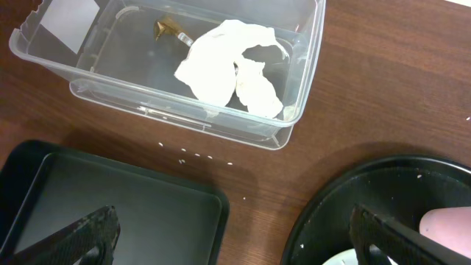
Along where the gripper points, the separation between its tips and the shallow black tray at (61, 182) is 7 inches.
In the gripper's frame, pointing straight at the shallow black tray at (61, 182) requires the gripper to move down.
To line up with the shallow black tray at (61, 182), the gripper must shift left.
